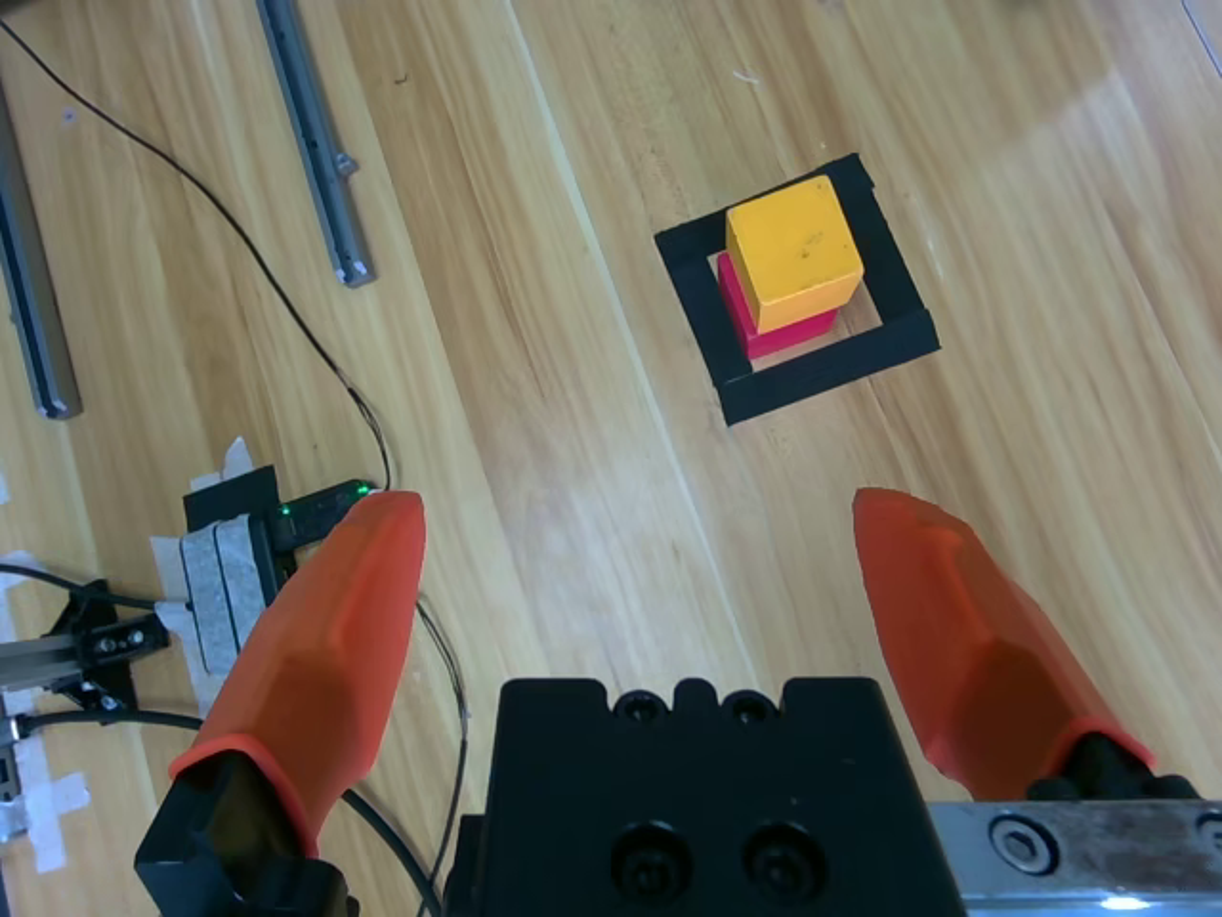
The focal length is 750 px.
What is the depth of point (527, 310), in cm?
37.5
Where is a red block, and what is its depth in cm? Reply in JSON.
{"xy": [757, 344], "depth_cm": 33.2}
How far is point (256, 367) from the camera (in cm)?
39.9
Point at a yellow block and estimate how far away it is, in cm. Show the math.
Location: (791, 247)
Endpoints: (772, 193), (815, 313)
Span in the image = sqrt((815 - 772)**2 + (313 - 193)**2) = 127 px
Real span ~ 4.8 cm
Distance from the camera = focal length * real span / span in the image = 750 * 4.8 / 127 = 28.3 cm
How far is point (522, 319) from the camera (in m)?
0.375
